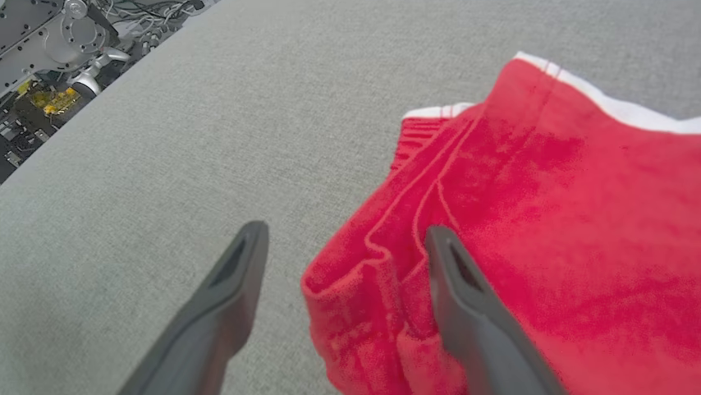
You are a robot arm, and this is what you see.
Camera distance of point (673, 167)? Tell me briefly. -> The distance between the lens and point (673, 167) is 12.5 centimeters.
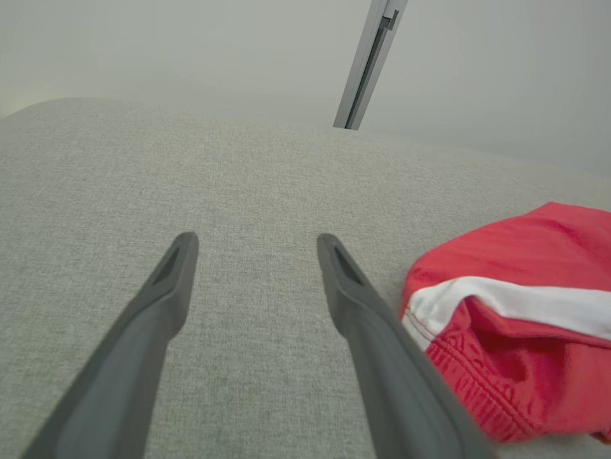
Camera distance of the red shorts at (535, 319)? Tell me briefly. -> The distance between the lens and the red shorts at (535, 319) is 16.0 centimeters.
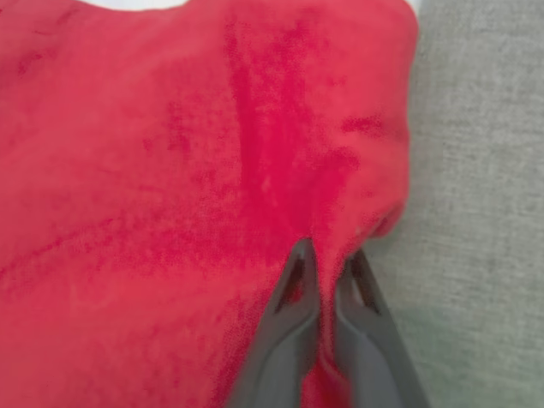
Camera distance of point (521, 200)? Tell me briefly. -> The distance between the lens and point (521, 200) is 9.9 centimeters.
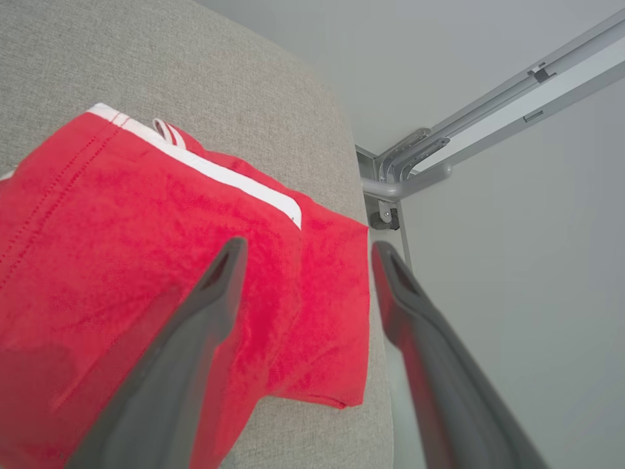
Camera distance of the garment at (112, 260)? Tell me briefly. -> The distance between the lens and the garment at (112, 260) is 13.3 centimeters.
